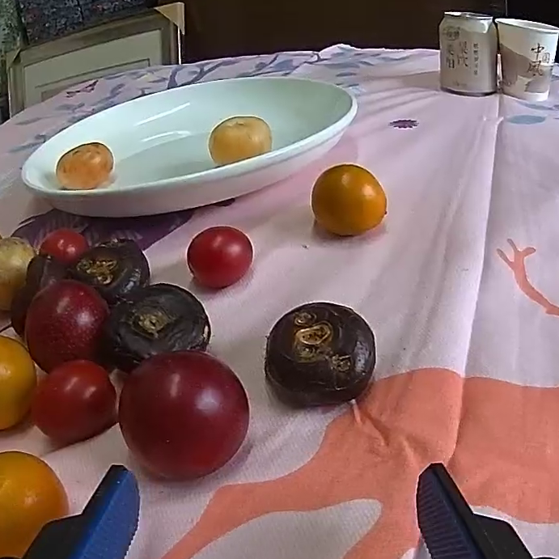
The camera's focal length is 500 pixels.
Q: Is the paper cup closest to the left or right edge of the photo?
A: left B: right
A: B
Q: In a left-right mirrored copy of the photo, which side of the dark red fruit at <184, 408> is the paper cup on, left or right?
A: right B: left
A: B
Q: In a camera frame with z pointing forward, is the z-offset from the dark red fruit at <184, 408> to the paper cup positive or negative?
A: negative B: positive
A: B
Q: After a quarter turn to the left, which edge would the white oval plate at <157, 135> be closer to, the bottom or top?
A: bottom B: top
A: A
